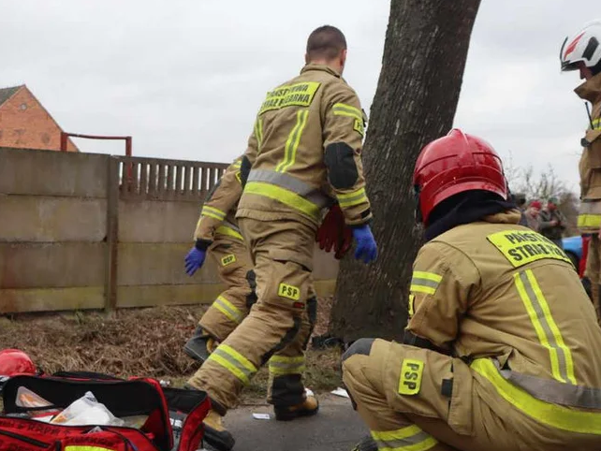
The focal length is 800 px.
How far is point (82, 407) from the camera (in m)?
3.48
